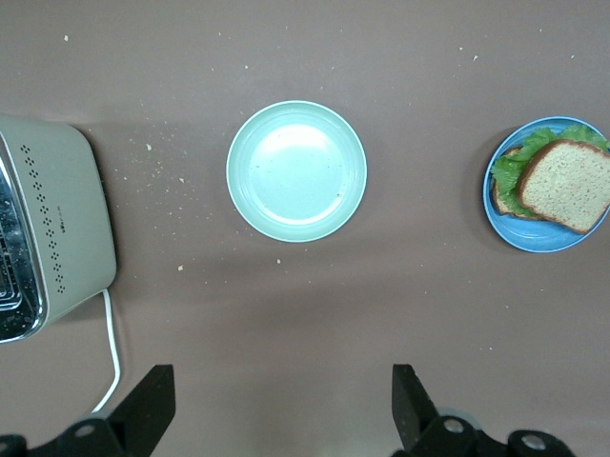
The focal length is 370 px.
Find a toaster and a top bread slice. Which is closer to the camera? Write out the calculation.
Toaster: at (58, 261), depth: about 40.9 cm
Top bread slice: at (564, 183), depth: about 49.7 cm
Comparison: 40.9 < 49.7
Closer: toaster
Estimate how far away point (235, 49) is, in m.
0.51
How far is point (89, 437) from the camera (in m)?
0.10
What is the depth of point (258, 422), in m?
0.61
